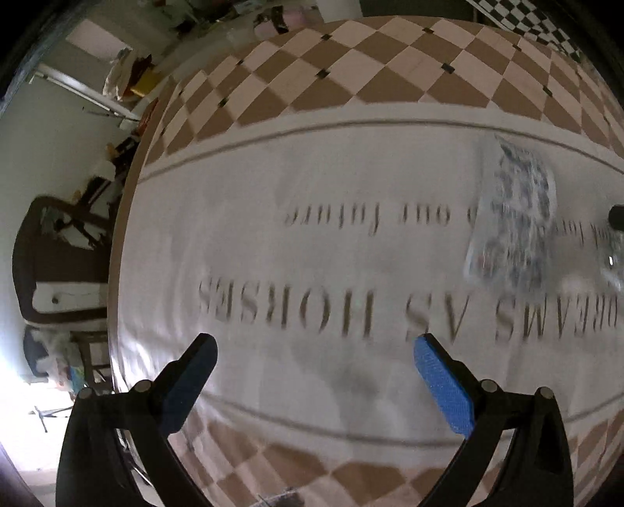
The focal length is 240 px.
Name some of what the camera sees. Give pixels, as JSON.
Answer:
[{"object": "brown chair", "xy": [59, 273]}, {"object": "crumpled clear wrapper", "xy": [612, 257]}]

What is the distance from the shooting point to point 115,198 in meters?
1.443

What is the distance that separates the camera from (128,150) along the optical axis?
138.3 cm

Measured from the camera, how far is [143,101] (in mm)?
1902
